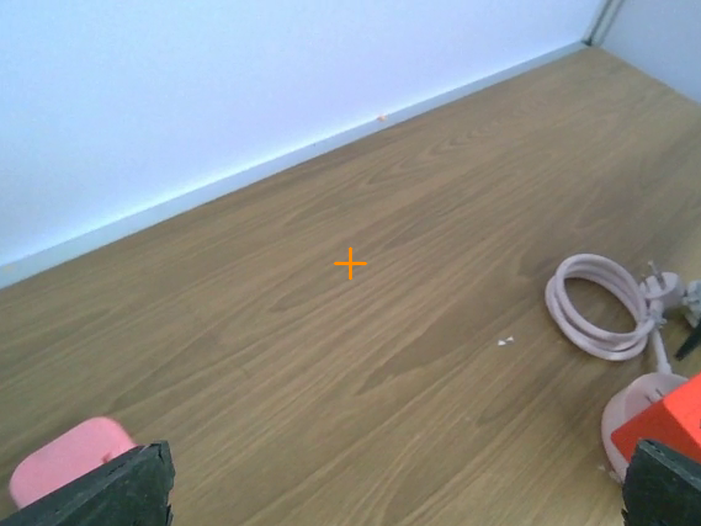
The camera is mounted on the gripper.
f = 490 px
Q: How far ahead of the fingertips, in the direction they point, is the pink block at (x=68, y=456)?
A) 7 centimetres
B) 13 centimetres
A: B) 13 centimetres
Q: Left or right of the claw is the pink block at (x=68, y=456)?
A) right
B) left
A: B) left
